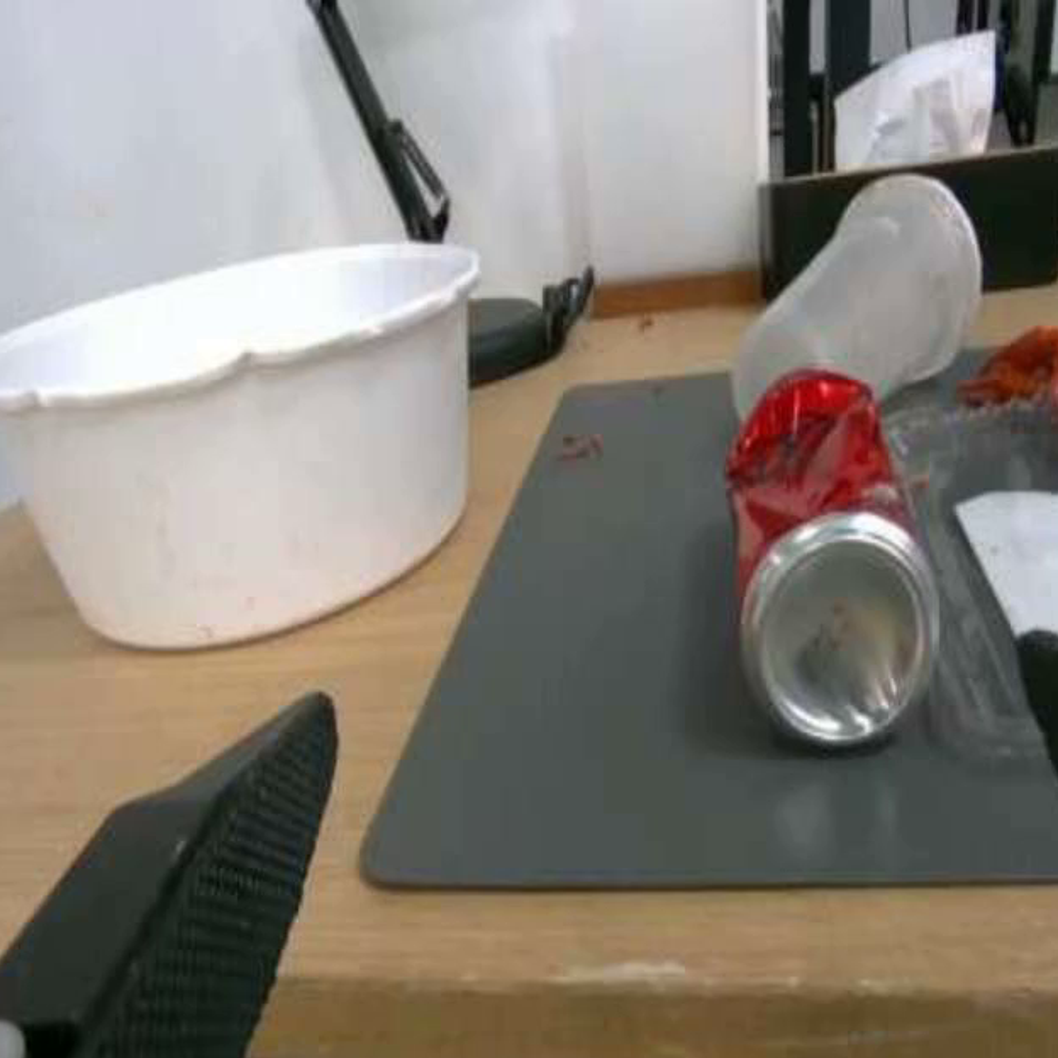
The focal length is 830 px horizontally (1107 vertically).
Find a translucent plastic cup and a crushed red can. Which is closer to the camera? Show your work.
Translucent plastic cup: at (877, 311), depth ≈ 43.8 cm
Crushed red can: at (838, 587), depth ≈ 22.8 cm
Comparison: 22.8 < 43.8
Closer to the camera: crushed red can
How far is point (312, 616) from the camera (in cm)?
35.4
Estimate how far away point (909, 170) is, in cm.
62.3
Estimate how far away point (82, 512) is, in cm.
31.8
